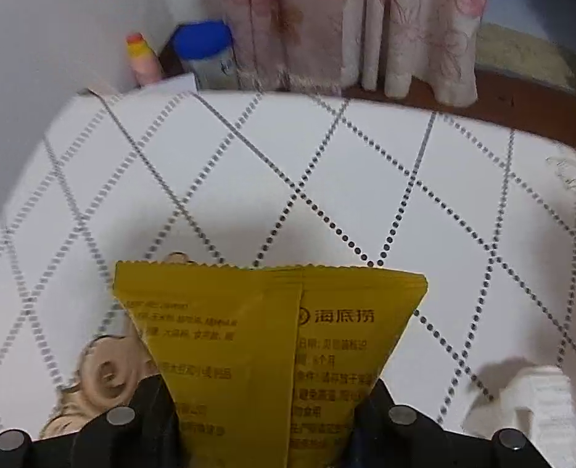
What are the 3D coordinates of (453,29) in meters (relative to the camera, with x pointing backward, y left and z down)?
(-0.642, -0.346, -0.418)

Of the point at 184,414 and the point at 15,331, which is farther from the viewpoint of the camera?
the point at 15,331

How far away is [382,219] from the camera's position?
0.190 m

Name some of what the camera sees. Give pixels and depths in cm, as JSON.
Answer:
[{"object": "yellow packet", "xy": [266, 369], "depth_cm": 8.3}, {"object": "table", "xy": [472, 221], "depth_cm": 18.6}]

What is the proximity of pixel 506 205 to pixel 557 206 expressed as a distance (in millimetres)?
40

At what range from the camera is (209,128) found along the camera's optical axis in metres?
0.227

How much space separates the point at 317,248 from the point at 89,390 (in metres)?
0.136

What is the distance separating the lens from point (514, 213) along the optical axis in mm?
186

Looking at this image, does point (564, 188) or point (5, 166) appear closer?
point (564, 188)

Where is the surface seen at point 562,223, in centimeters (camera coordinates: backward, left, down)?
(-18.1, -16.2, -0.7)

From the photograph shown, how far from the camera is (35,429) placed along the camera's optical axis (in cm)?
14.8

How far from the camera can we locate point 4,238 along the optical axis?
0.204 meters

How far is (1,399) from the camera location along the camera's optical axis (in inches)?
6.12

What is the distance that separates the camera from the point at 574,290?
16.3cm

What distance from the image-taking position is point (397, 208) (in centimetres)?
19.2

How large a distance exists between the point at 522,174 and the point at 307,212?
0.137 metres

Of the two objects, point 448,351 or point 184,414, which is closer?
point 184,414

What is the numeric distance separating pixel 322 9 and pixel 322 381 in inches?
27.39
